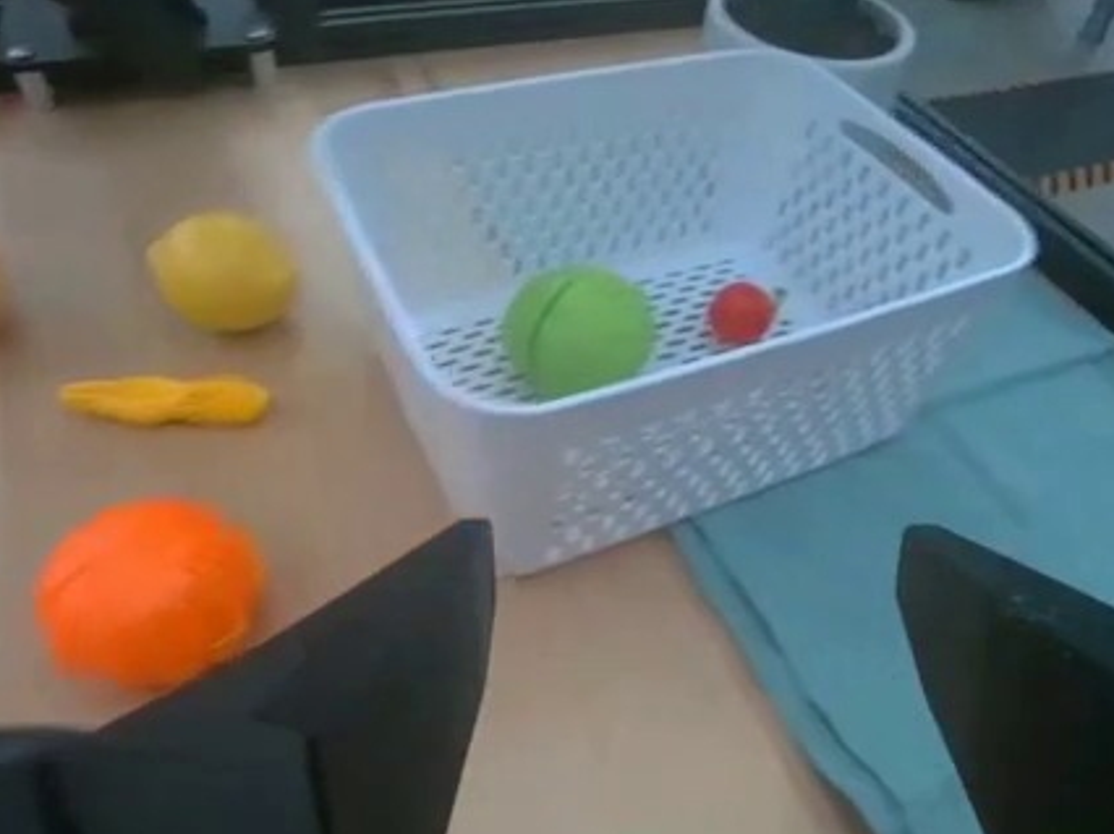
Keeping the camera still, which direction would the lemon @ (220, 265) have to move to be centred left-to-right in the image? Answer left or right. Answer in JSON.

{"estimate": "right"}

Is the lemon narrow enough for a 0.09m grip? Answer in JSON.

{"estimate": true}

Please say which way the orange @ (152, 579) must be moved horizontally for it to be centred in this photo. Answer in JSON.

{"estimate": "right"}

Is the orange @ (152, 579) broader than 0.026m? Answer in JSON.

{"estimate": true}

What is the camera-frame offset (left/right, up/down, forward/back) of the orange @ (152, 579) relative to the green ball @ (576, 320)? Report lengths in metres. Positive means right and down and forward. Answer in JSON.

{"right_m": -0.103, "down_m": 0.074, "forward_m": -0.074}

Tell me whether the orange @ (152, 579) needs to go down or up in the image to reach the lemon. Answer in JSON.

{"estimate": "up"}

